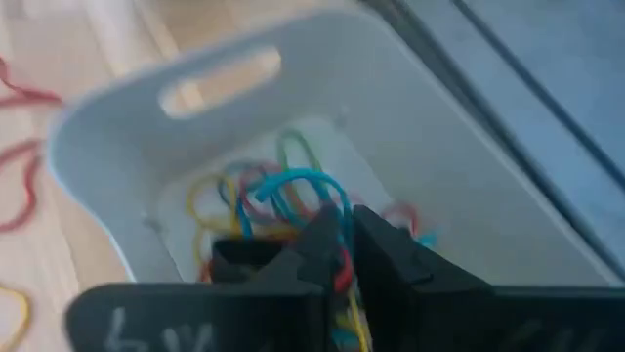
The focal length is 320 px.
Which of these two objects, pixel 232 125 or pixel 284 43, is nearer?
pixel 284 43

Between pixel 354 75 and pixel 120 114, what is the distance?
0.109 m

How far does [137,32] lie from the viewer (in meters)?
0.229

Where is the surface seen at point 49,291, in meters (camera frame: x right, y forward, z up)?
(-0.131, 0.157, -0.057)

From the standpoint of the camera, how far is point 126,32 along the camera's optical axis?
22.8cm

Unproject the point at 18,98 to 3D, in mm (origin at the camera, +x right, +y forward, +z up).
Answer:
(-183, 196, 49)

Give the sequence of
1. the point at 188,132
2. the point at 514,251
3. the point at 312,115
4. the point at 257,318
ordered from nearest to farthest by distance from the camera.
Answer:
the point at 257,318, the point at 514,251, the point at 188,132, the point at 312,115

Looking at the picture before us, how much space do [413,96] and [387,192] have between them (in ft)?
0.234

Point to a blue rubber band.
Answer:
(301, 173)

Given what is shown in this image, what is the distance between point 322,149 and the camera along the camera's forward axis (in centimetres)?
20.4

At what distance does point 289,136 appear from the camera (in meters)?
0.205

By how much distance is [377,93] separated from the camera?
0.518ft

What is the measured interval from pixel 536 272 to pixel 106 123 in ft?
0.587

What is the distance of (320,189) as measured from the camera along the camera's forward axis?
0.190 metres

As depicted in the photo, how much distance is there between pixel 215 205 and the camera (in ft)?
0.603

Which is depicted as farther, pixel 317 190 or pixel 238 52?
pixel 317 190

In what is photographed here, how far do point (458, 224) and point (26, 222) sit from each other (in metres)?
0.224

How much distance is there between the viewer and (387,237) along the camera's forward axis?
8.2cm
